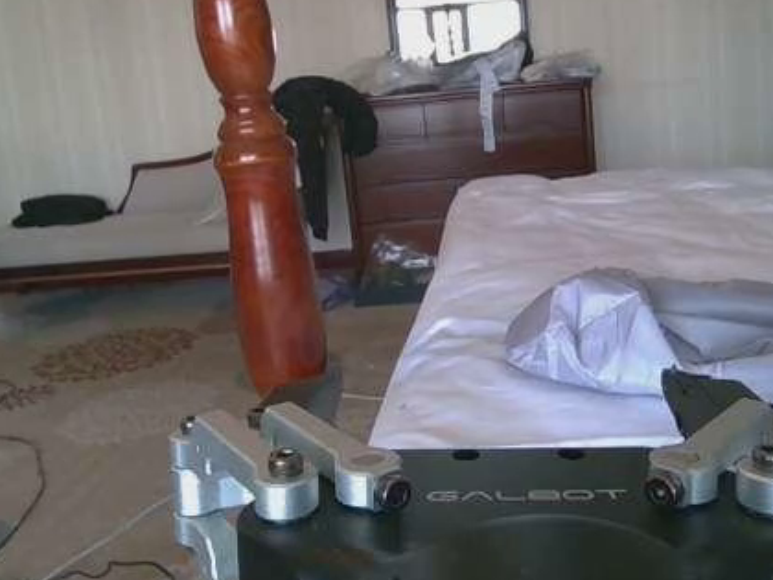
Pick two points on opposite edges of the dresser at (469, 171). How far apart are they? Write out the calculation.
Real span: about 115.8 cm
Endpoints: (346, 184), (593, 158)
Span in the image = sqrt((593 - 346)^2 + (184 - 158)^2) = 248 px
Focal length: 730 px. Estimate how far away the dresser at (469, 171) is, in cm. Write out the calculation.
Depth = focal length * real span / span in the image = 730 * 115.8 / 248 = 340.9 cm
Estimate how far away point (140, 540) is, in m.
1.54
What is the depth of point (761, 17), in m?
3.70
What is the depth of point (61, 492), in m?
1.77
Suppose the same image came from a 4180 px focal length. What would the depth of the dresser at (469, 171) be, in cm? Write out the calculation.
Depth = focal length * real span / span in the image = 4180 * 115.8 / 248 = 1951.8 cm
